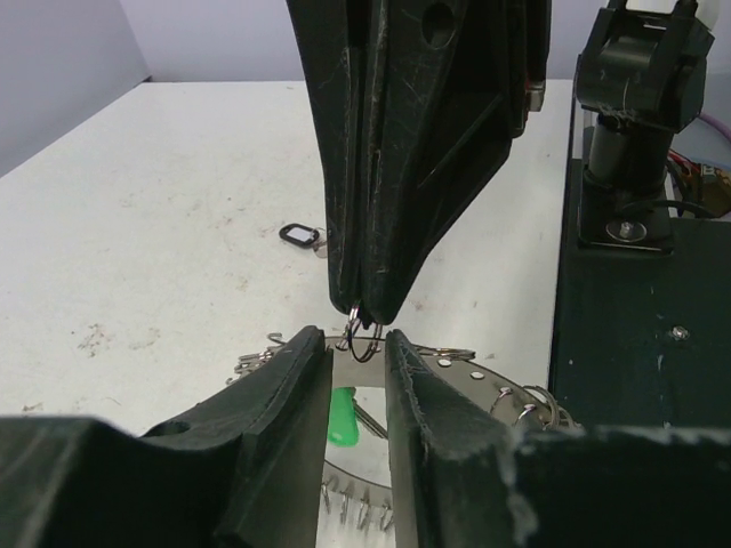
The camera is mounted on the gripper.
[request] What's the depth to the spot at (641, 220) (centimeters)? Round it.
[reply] Around 41 cm.
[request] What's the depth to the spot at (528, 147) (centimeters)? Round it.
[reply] Around 53 cm.
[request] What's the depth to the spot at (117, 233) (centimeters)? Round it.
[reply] Around 52 cm.
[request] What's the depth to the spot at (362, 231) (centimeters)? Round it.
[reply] Around 14 cm.
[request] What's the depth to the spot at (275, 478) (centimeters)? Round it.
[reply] Around 8 cm.
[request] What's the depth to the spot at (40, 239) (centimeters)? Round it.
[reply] Around 53 cm.
